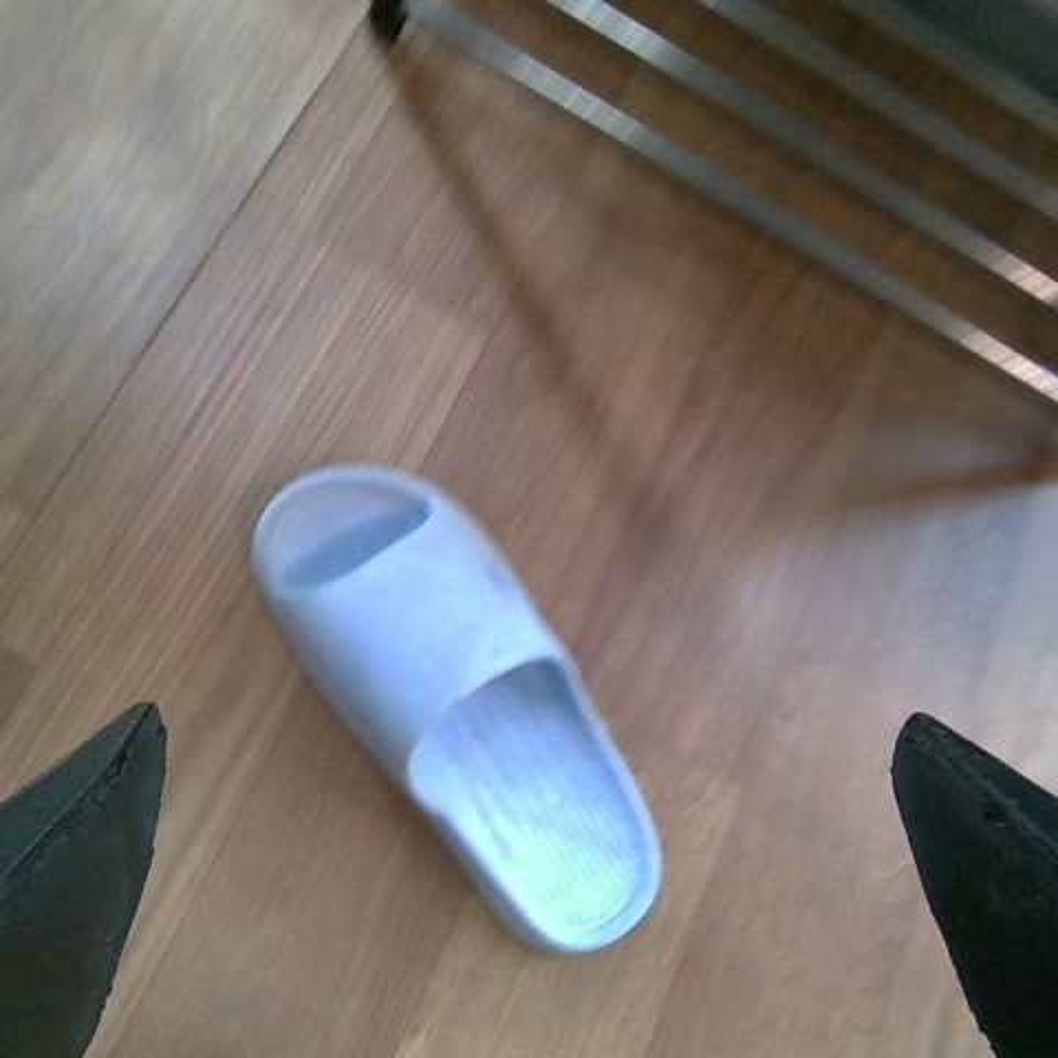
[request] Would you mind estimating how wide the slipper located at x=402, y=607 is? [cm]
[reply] 8.8 centimeters
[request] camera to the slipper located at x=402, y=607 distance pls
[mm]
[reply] 350 millimeters
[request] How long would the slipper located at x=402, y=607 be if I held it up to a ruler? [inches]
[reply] 9.4 inches
